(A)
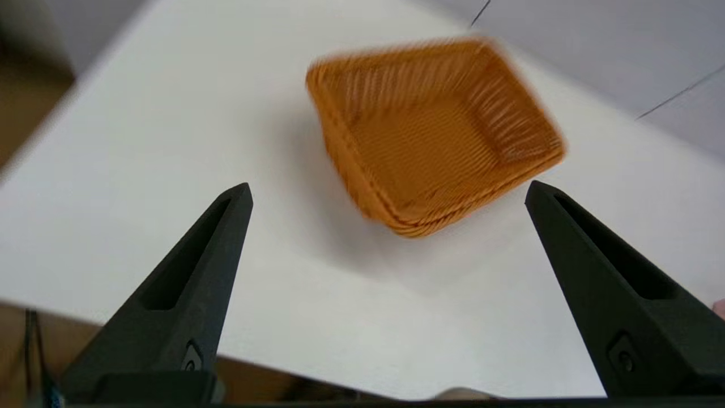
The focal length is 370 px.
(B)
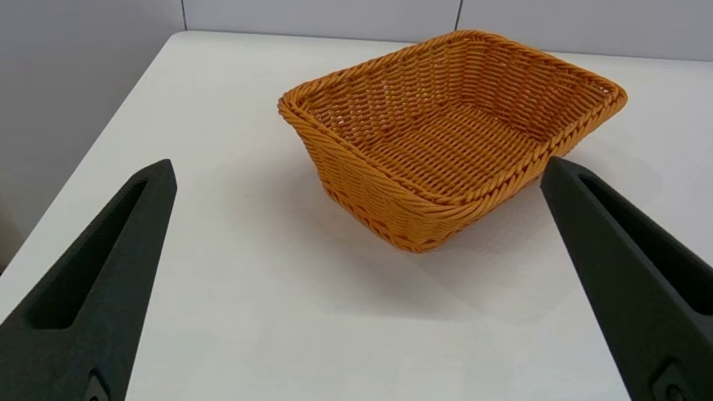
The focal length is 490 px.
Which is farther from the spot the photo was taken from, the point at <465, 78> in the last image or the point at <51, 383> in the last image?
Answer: the point at <465, 78> in the last image
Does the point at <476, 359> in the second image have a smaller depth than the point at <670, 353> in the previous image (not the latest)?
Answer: no
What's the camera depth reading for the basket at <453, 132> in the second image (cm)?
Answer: approximately 54.8 cm
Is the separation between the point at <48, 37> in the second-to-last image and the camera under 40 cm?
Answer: no
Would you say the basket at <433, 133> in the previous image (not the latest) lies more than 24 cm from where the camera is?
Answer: yes
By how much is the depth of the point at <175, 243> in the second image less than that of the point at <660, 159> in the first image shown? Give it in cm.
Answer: 32.6 cm
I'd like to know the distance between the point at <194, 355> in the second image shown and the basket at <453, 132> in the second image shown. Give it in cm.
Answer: approximately 36.1 cm
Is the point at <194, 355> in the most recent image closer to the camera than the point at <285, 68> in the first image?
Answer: yes
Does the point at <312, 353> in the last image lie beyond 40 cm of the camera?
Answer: no
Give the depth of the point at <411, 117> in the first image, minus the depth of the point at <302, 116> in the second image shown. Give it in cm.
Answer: 9.9 cm
